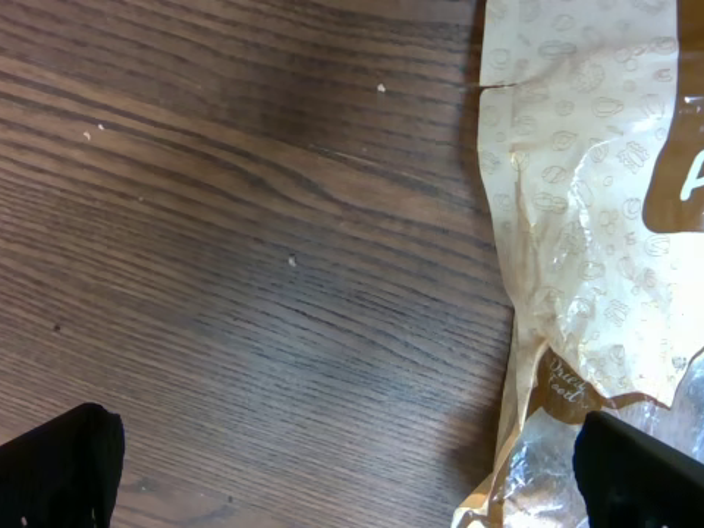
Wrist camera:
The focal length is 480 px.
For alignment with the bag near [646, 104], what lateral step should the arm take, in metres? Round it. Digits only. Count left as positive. -0.07
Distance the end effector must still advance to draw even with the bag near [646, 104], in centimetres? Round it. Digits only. 4
